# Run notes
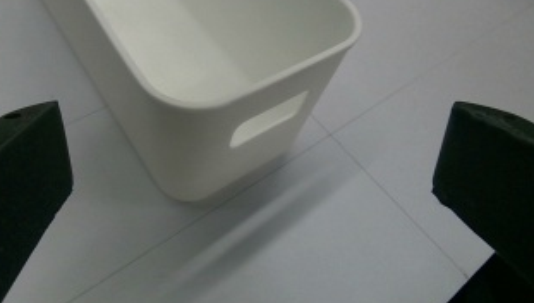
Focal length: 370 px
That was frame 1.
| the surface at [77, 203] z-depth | 19cm |
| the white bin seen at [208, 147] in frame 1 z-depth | 14cm |
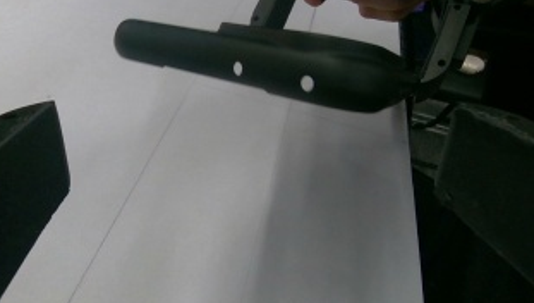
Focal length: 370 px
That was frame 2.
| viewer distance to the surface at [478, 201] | 8cm |
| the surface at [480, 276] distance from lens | 26cm |
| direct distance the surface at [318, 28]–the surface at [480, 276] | 31cm |
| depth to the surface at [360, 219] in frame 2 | 28cm |
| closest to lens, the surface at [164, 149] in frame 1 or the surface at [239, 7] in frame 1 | the surface at [164, 149] in frame 1 |
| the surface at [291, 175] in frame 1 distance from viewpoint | 22cm |
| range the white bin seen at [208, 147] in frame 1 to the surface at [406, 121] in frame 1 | 17cm |
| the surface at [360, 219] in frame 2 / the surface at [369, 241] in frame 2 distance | 2cm |
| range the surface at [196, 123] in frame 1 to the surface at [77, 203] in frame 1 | 11cm |
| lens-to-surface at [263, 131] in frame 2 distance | 32cm |
